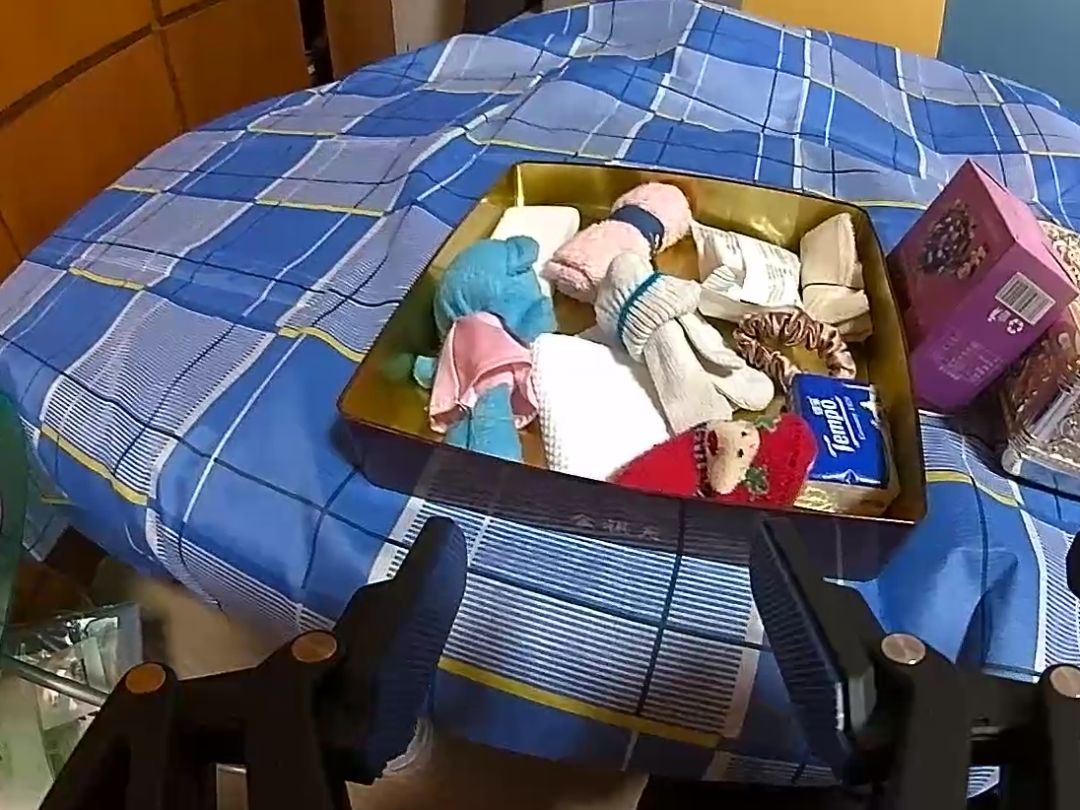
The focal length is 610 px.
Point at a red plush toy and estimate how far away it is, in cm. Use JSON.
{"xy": [743, 462], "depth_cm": 26.3}
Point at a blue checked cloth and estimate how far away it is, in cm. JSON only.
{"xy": [173, 347], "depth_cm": 36.8}
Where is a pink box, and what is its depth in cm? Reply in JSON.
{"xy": [983, 285], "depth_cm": 27.1}
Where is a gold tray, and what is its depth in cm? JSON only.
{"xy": [398, 453], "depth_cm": 26.8}
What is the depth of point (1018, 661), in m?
0.21
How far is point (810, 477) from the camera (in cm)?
27.1
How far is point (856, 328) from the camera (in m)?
0.37
